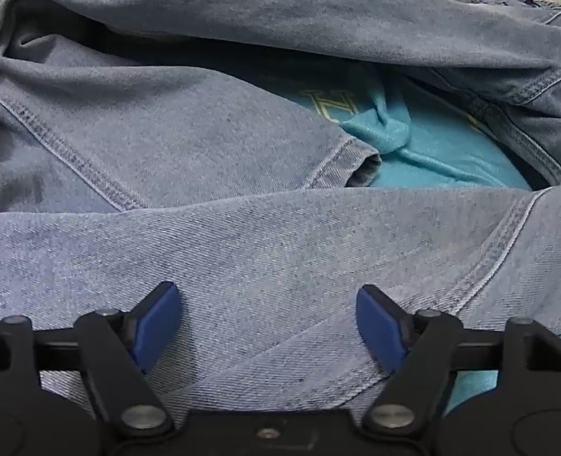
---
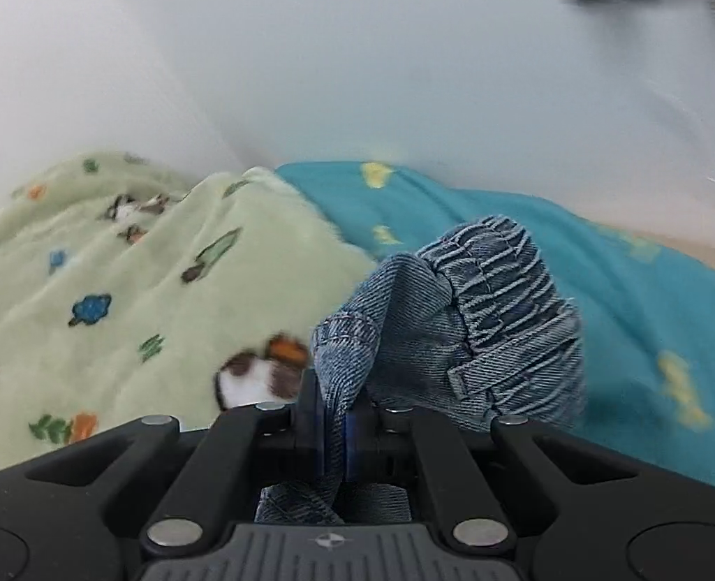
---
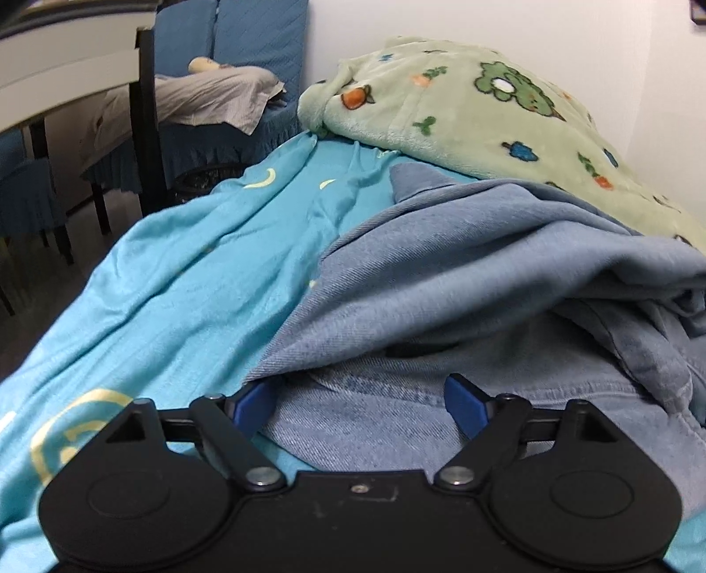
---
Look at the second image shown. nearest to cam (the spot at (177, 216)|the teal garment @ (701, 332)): The teal garment @ (701, 332)
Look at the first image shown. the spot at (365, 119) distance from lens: 0.252 m
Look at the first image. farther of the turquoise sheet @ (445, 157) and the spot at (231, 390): The turquoise sheet @ (445, 157)
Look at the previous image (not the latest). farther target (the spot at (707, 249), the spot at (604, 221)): The spot at (604, 221)
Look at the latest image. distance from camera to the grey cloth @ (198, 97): 0.610 m
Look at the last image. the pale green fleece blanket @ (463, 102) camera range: 0.461 m
